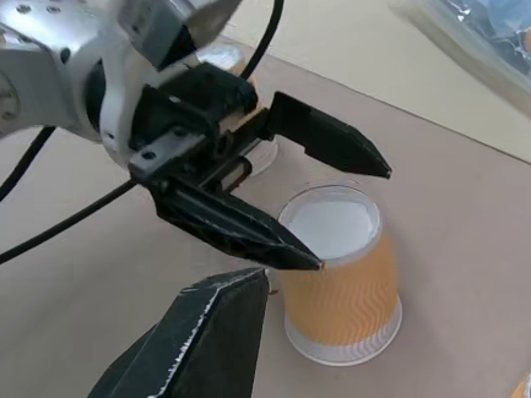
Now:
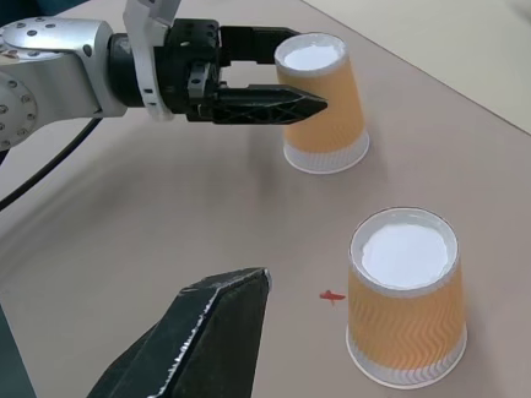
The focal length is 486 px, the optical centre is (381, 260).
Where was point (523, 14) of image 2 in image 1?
[403, 15]
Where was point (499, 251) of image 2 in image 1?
[418, 227]
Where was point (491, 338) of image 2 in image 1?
[424, 305]
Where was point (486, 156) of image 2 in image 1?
[390, 144]
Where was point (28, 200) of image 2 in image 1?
out of view
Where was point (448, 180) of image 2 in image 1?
hidden
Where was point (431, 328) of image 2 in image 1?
[366, 296]
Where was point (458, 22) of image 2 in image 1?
[344, 28]
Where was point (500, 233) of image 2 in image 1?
[416, 210]
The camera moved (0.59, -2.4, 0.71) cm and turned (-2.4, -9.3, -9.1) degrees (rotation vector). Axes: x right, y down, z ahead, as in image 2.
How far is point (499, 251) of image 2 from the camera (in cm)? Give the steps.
In image 1: (418, 227)
Lens distortion: small
With the camera's turn undone = (418, 227) rotated by (2.4, 9.3, 9.1) degrees = (506, 218)
Shift in y = 218 - 251 = -33 px
Pixels from centre = 218 - 260 = -42 px
Depth = (focal length · move down - pixels from centre · move ahead) / shift = (486 · (-2.4) - (-42) · 0.71) / (-33) = (-1166.4 - (-29.82)) / (-33) = -1136.58 / (-33) = 34.4 cm
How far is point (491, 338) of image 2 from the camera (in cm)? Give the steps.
In image 1: (424, 305)
Lens distortion: small
With the camera's turn undone = (424, 305) rotated by (2.4, 9.3, 9.1) degrees = (498, 298)
Shift in y = 298 - 338 = -40 px
Pixels from centre = 298 - 260 = 38 px
Depth = (focal length · move down - pixels from centre · move ahead) / shift = (486 · (-2.4) - 38 · 0.71) / (-40) = (-1166.4 - 26.98) / (-40) = -1193.38 / (-40) = 29.8 cm
